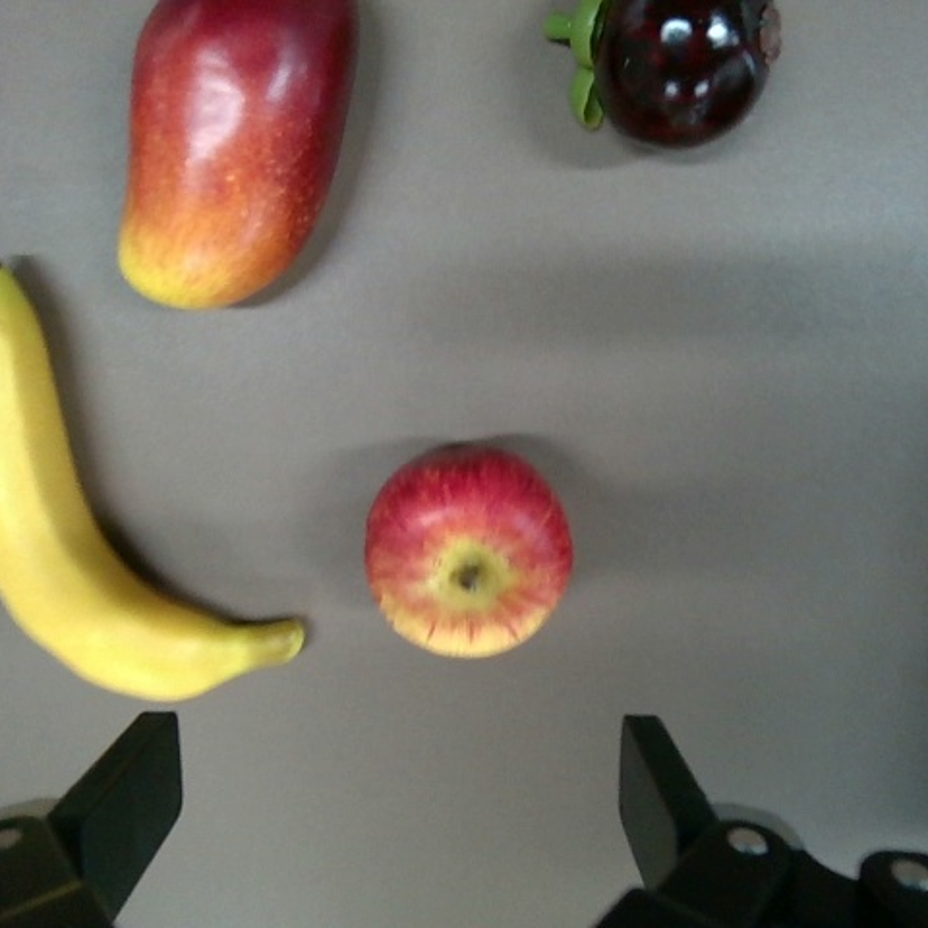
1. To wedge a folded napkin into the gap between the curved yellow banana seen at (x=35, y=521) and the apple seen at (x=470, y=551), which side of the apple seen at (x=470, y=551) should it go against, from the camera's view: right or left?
Left.
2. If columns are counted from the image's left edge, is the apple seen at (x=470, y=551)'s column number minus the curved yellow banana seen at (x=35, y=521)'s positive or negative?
Positive.
